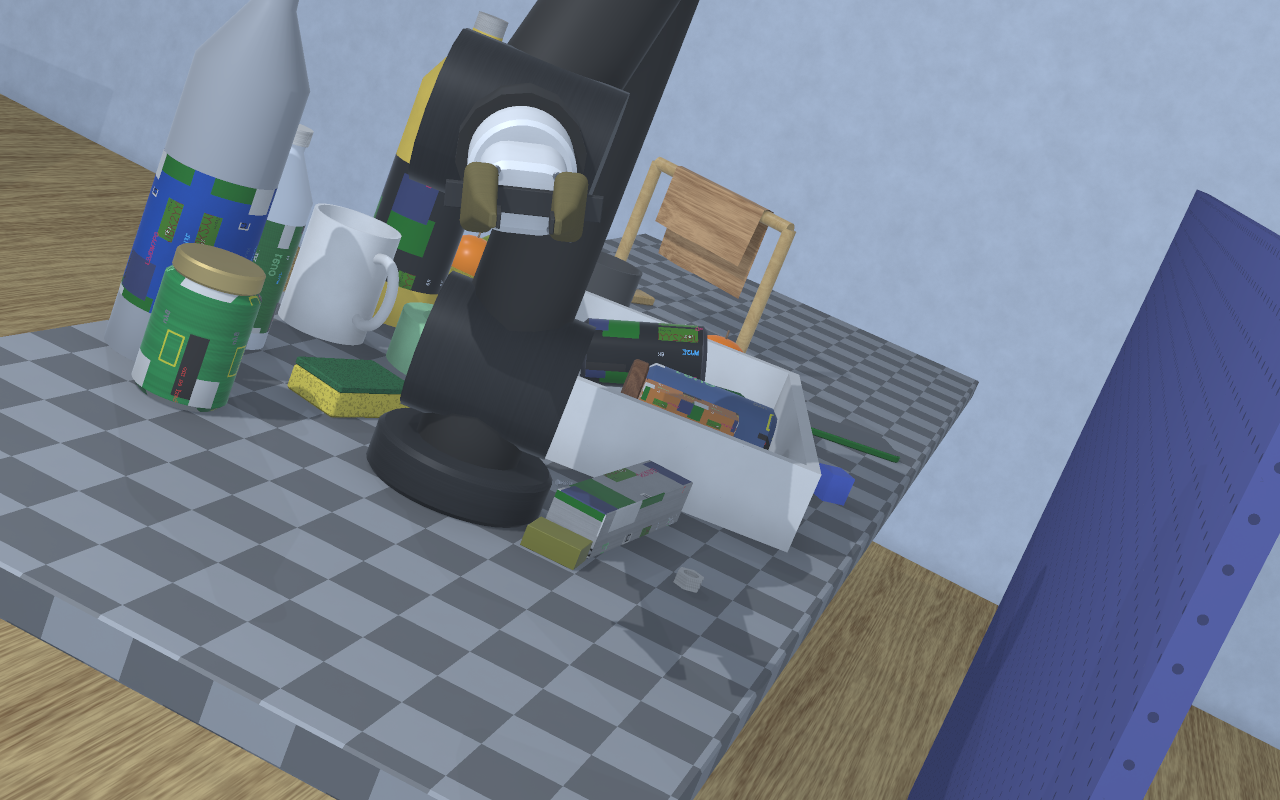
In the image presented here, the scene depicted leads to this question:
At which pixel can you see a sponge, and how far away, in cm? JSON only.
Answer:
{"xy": [346, 386], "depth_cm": 134.4}

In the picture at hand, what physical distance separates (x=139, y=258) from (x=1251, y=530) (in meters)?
0.864

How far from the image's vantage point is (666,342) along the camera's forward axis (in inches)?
65.55

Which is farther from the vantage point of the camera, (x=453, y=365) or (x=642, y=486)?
(x=642, y=486)

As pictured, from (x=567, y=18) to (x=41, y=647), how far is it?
144.6 centimetres

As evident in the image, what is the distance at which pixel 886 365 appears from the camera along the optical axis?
99.87 inches

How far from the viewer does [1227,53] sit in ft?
12.531

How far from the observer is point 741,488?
4.792ft

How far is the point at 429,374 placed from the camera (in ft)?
4.039

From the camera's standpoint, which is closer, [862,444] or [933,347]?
[862,444]

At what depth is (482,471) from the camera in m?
1.251

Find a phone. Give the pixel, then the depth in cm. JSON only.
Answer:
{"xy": [852, 438], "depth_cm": 194.9}

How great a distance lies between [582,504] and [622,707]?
0.248 m

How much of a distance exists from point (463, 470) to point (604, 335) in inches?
17.80

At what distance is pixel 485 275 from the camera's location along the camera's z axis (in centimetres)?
124.4

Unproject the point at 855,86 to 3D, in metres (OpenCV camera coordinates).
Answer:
(0.523, -0.761, 4.161)

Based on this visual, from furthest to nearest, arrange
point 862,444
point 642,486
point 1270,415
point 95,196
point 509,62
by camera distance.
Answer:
1. point 95,196
2. point 862,444
3. point 642,486
4. point 509,62
5. point 1270,415

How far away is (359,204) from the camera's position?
15.560 feet

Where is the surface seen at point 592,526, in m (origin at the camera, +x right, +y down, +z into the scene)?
(-0.035, 0.093, 1.263)
